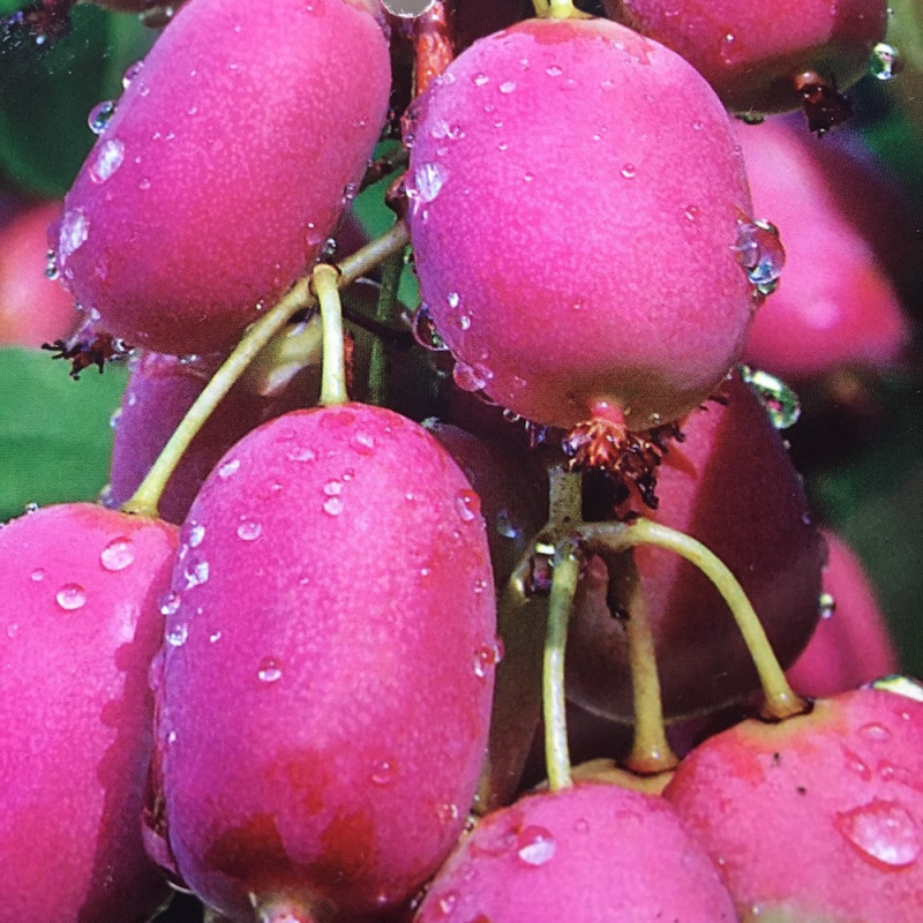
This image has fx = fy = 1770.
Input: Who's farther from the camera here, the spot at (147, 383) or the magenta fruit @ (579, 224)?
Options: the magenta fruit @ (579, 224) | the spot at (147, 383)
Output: the spot at (147, 383)
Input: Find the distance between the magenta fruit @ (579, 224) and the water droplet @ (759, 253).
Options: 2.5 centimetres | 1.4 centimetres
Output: 1.4 centimetres
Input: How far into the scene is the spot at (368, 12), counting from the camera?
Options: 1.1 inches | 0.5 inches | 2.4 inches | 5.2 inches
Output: 5.2 inches
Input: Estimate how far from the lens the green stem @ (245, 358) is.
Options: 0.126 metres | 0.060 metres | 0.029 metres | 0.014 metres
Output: 0.126 metres
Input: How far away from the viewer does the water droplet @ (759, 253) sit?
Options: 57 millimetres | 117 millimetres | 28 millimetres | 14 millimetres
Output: 117 millimetres
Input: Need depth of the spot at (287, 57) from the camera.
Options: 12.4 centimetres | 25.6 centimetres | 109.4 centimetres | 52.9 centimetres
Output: 12.4 centimetres
